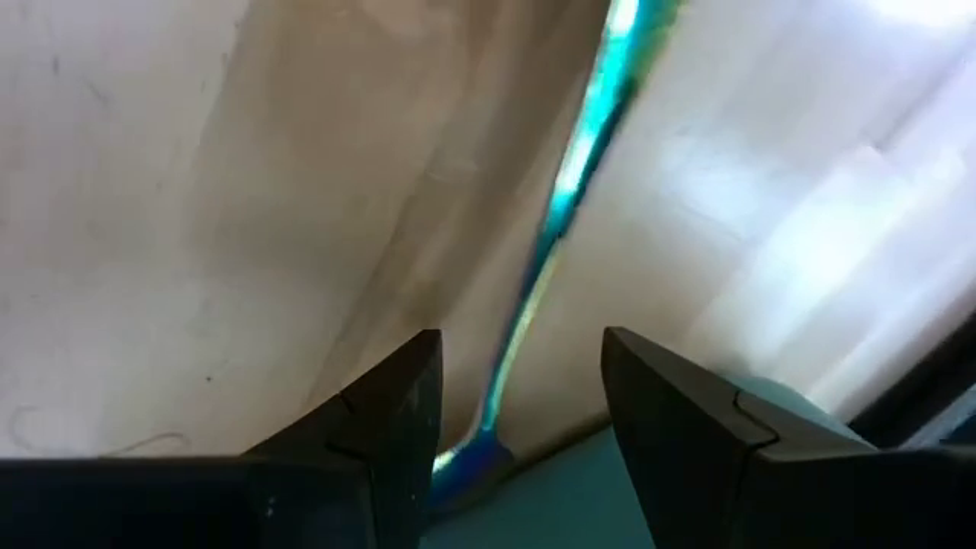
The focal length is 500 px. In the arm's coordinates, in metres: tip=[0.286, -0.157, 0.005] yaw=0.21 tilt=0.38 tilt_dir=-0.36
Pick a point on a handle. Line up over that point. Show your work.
Handle: at (516, 330)
Spot straight below the gripper: (500, 307)
Error right in the picture ≈ 0.004 m
Error up in the picture ≈ -0.009 m
Picture right, in the arm's axes = (cos(yaw), sin(yaw)) = (cos(0.21), sin(0.21)) = (0.978, 0.208)
Picture up, in the arm's axes = (-sin(yaw), cos(yaw)) = (-0.208, 0.978)
Move = error right · picture right + error up · picture up = 0.004 · (0.978, 0.208) + (-0.009) · (-0.208, 0.978) = (0.006, -0.008) m
New position = tip + move = (0.286, -0.157) + (0.006, -0.008) = (0.292, -0.165) m
Length of the move = √(0.006² + (-0.008)²) = 0.010 m
Lined up to begin with (within 0.02 m)? 0.010 < 0.02, so yes
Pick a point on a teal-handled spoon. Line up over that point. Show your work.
Teal-handled spoon: at (572, 168)
Spot straight below the gripper: (500, 307)
Error right in the picture ≈ 0.016 m
Error up in the picture ≈ 0.035 m
Picture right, in the arm's axes = (cos(yaw), sin(yaw)) = (cos(0.21), sin(0.21)) = (0.978, 0.208)
Picture up, in the arm's axes = (-sin(yaw), cos(yaw)) = (-0.208, 0.978)
Move = error right · picture right + error up · picture up = 0.016 · (0.978, 0.208) + 0.035 · (-0.208, 0.978) = (0.008, 0.038) m
New position = tip + move = (0.286, -0.157) + (0.008, 0.038) = (0.294, -0.119) m
Length of the move = √(0.008² + 0.038²) = 0.039 m
Lined up to begin with (within 0.02 m)? 0.039 ≥ 0.02, so no
